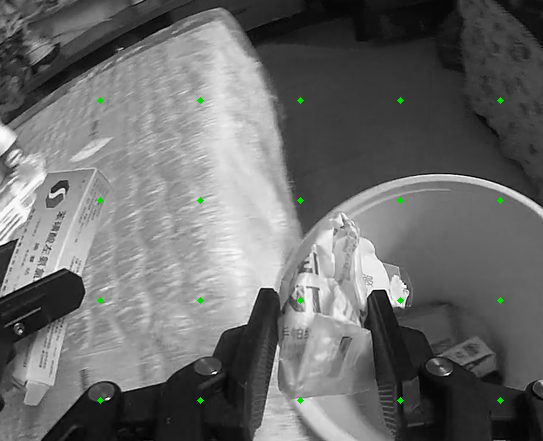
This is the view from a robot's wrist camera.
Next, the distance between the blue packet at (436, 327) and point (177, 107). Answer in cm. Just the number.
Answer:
42.8
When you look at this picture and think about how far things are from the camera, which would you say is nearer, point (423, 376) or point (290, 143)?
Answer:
point (423, 376)
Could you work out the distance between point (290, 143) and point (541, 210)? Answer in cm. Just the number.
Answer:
82.9
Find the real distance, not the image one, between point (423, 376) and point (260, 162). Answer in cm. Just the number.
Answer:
36.0
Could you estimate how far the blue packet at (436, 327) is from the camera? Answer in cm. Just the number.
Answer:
42.8
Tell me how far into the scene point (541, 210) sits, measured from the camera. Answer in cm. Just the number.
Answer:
25.2
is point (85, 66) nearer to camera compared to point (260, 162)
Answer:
No
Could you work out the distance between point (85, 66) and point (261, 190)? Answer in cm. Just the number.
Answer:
148.0
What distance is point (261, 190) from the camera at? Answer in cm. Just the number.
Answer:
36.2
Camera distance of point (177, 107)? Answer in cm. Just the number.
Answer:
39.8
